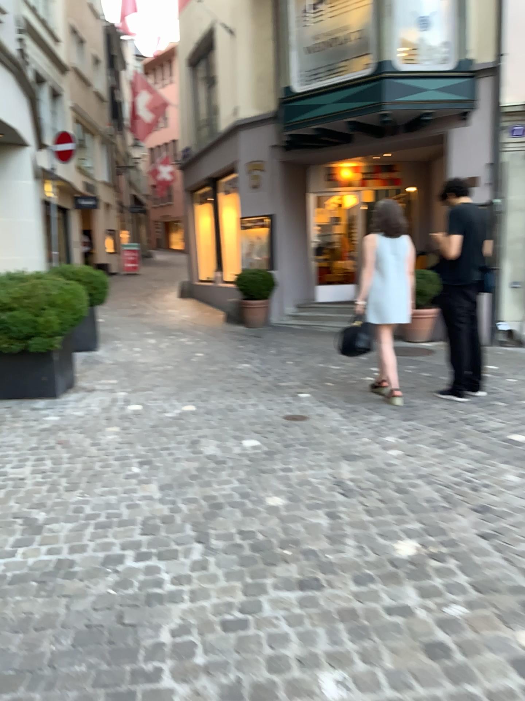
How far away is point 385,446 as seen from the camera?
3934 mm

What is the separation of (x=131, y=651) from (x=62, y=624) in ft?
1.04

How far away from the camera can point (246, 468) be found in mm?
3549

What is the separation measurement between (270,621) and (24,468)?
2.09 metres

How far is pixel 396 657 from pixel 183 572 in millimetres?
910

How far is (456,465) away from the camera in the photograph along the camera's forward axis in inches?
140

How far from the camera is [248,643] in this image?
6.36ft

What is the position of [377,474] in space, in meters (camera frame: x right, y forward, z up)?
(0.68, 3.44, -0.77)

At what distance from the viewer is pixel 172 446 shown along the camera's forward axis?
3938 mm

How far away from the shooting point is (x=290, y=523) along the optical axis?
2.82m

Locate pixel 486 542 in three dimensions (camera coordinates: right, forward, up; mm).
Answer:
(1003, 2609, -886)

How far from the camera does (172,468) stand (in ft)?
11.6

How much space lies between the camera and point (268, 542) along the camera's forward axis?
8.65 feet

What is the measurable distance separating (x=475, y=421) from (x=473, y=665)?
113 inches

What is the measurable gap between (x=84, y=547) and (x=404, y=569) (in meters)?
1.38

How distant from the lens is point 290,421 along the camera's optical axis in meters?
4.52

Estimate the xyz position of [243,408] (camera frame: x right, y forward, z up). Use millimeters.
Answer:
(-151, 4902, -545)
